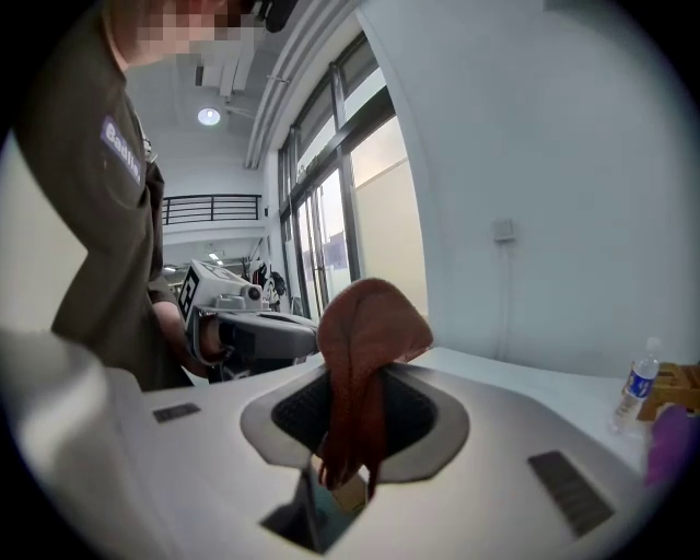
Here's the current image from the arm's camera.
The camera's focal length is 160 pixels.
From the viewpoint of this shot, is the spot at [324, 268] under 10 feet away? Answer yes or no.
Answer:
Yes.
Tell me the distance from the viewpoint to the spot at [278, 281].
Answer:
About 9.9 feet.
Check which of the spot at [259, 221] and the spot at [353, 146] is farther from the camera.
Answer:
The spot at [259, 221].
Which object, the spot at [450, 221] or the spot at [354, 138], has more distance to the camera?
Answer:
The spot at [354, 138].
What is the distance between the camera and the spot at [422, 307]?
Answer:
About 3.8 feet.
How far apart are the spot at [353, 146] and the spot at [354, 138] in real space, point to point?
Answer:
About 0.3 feet.
